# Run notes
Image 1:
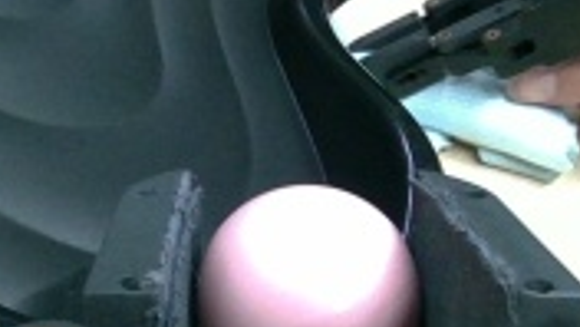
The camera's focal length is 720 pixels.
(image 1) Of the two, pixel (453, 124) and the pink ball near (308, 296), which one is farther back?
pixel (453, 124)
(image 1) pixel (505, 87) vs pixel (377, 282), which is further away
pixel (505, 87)
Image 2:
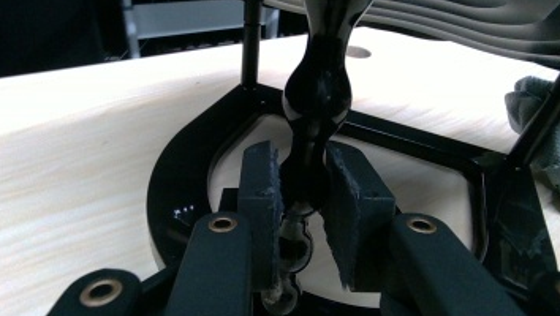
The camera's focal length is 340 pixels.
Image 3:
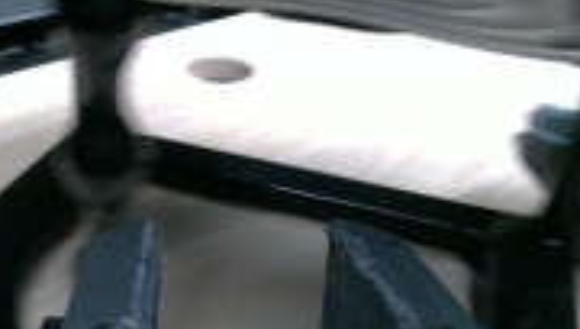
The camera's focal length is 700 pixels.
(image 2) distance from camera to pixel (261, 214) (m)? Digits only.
0.076
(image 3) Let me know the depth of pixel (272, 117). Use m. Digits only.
0.467
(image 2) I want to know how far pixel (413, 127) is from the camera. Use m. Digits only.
0.321
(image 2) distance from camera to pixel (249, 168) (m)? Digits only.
0.090
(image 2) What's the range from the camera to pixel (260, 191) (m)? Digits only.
0.077
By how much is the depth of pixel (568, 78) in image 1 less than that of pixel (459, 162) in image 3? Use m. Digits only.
0.132
